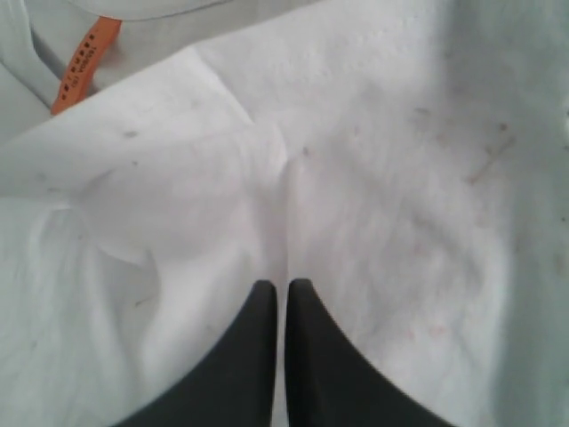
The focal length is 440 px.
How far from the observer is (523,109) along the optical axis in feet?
0.434

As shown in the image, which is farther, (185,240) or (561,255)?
(185,240)

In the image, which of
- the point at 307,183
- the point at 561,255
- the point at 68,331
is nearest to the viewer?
the point at 561,255

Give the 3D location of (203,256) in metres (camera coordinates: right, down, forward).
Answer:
(-0.034, 0.026, 0.186)

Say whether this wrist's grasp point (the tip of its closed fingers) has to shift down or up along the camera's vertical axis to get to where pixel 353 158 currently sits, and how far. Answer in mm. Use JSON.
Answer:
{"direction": "up", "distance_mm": 45}

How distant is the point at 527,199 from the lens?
13.0 cm

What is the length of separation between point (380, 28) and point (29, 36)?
0.197 meters

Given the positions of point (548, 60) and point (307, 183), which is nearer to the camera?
point (548, 60)

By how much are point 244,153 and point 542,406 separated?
0.131 meters

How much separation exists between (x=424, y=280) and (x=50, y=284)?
7.66 inches

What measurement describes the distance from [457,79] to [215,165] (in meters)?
0.099

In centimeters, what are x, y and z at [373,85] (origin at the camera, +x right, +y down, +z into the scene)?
(3.1, -3.8, 15.2)

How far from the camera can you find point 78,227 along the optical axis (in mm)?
226

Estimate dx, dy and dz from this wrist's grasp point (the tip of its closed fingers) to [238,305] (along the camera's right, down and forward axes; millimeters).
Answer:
(-18, 13, 59)

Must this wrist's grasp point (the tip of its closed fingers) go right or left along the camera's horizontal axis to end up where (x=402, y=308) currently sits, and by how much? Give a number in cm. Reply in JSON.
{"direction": "right", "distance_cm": 4.0}

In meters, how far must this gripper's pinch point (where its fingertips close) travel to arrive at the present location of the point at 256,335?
0.035

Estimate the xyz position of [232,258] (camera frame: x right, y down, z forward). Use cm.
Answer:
(-2.1, 2.6, 18.0)

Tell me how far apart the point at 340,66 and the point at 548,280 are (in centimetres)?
9.4

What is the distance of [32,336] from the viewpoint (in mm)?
244

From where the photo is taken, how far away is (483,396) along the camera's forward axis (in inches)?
5.39

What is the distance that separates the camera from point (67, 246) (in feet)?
0.756

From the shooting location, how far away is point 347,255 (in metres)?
0.156

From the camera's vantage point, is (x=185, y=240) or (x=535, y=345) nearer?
(x=535, y=345)

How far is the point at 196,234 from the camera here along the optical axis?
189mm

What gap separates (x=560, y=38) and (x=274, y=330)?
0.115 metres

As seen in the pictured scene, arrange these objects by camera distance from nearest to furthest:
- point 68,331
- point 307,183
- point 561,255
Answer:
point 561,255 → point 307,183 → point 68,331

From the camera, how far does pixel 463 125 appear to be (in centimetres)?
14.1
